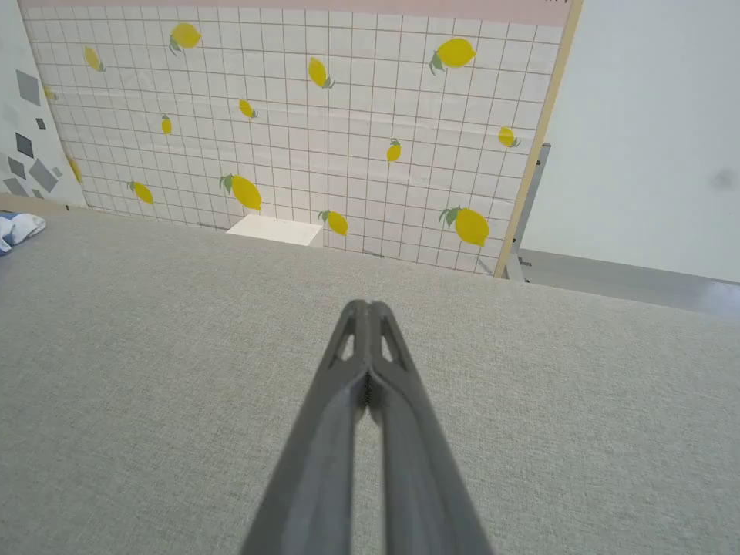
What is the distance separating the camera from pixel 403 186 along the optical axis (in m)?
0.893

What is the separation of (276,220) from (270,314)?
721 millimetres

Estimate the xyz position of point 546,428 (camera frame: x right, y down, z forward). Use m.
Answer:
(0.117, 0.101, 0.259)

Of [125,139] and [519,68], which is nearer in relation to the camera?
[519,68]

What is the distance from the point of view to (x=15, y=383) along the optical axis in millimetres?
256

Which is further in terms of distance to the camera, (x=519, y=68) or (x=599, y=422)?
(x=519, y=68)

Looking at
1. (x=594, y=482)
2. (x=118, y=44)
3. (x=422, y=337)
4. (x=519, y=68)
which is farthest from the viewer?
(x=118, y=44)

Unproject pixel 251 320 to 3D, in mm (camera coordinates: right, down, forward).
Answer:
(-104, 38, 330)

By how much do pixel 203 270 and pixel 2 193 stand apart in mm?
1394

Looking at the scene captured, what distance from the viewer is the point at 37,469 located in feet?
0.688

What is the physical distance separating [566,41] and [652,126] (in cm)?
35.4

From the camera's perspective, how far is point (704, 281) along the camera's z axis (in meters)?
1.063

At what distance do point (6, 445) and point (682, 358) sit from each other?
0.510m

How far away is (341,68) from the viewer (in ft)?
2.593

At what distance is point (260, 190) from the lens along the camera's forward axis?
3.235 feet

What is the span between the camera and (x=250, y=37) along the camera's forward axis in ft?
2.602

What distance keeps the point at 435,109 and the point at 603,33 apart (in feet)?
1.291

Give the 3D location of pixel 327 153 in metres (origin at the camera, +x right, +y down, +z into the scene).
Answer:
(-0.100, -0.291, 0.894)

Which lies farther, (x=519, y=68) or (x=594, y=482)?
(x=519, y=68)

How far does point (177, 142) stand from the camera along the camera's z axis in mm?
964

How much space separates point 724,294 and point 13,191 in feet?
7.155

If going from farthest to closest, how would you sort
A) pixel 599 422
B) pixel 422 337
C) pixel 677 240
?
1. pixel 677 240
2. pixel 422 337
3. pixel 599 422

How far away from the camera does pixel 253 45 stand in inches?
31.50
